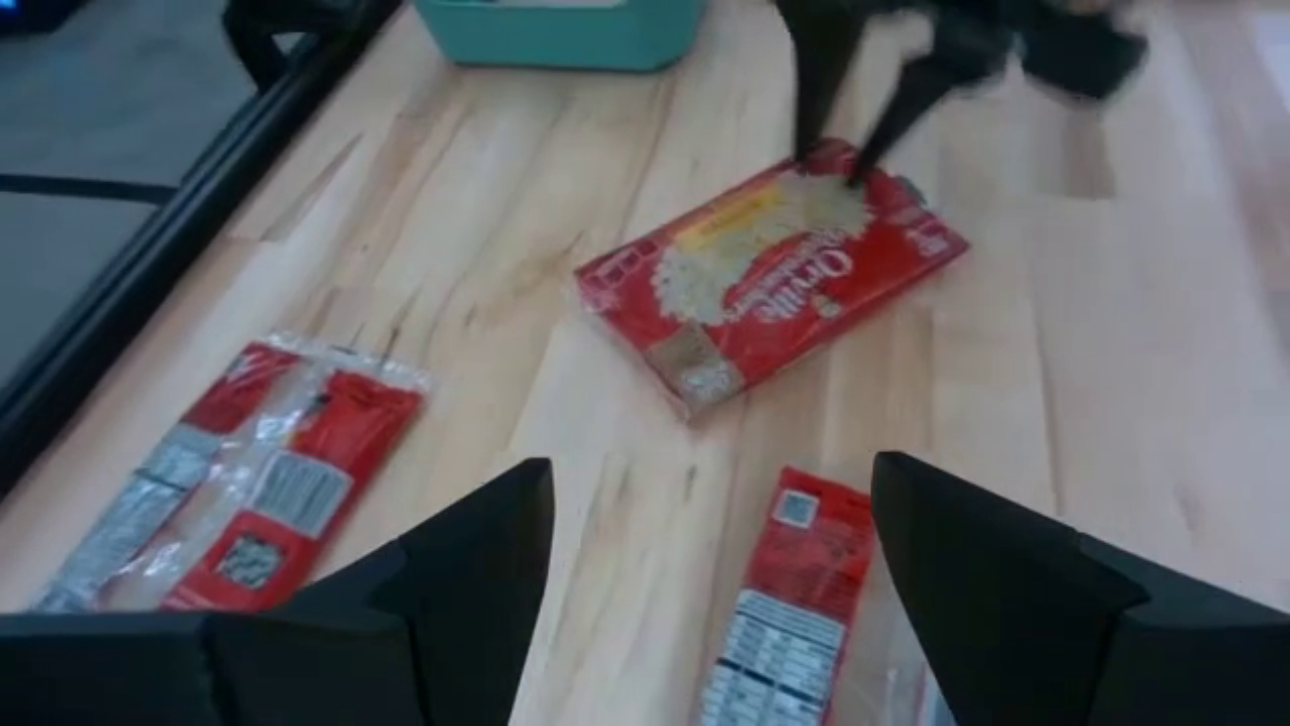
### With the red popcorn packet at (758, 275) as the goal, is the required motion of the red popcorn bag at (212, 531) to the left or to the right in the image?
right

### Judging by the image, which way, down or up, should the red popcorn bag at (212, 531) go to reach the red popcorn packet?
up

